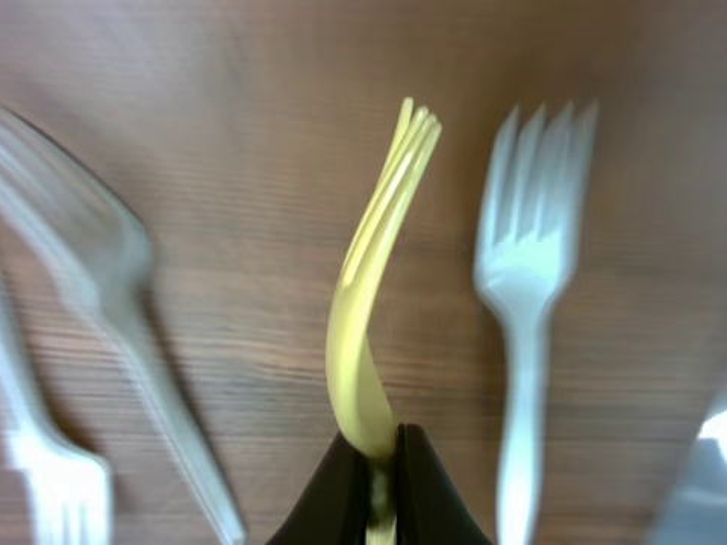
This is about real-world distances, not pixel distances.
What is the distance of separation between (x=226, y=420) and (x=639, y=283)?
14.6 cm

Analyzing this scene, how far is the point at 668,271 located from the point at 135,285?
0.166 m

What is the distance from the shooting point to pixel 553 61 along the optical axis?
0.415ft

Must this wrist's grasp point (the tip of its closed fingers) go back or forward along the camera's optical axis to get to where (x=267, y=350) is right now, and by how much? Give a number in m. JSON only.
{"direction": "forward", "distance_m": 0.067}

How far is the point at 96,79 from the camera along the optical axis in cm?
13.0

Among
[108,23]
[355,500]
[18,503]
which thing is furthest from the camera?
[18,503]

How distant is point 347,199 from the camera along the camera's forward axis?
5.60 inches

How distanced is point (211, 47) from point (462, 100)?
0.218 feet

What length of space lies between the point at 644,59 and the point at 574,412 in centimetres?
11.6

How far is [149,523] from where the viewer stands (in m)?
0.195

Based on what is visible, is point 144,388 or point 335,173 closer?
point 335,173

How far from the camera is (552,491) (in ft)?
0.616

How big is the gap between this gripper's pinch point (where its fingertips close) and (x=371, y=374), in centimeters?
7.0

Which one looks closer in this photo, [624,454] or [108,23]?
[108,23]

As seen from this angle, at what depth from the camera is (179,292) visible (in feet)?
0.506

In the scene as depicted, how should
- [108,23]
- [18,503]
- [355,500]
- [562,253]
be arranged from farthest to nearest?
[18,503], [562,253], [108,23], [355,500]

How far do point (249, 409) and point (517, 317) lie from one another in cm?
9.6

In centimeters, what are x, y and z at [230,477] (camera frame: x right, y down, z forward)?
(-4.9, 7.7, 18.5)

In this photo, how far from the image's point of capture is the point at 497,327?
0.520 feet

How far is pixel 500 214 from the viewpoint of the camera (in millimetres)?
143

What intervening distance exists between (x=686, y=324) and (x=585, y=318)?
1.39 inches

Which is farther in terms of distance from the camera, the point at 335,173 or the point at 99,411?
the point at 99,411

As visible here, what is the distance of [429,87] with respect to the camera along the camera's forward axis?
130 millimetres

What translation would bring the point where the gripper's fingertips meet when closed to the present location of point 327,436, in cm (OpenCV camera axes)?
(-1.6, 2.5, 8.2)

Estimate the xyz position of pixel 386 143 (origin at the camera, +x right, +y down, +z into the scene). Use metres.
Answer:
(0.007, -0.036, 0.136)

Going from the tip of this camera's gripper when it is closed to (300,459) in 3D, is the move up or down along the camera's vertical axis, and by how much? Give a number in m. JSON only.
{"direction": "down", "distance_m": 0.035}

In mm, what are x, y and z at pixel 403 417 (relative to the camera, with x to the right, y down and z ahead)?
(14, 51, 173)
